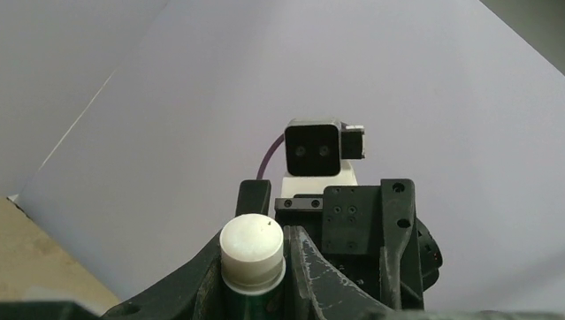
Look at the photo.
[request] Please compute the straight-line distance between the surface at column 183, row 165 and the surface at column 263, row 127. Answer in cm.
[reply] About 18.8 cm apart.
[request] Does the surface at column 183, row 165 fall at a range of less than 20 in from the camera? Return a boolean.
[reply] false
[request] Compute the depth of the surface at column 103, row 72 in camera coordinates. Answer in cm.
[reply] 78.9 cm, roughly.
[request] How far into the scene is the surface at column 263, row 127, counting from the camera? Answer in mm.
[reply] Estimated at 783 mm.
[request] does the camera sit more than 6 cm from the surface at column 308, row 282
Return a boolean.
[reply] true
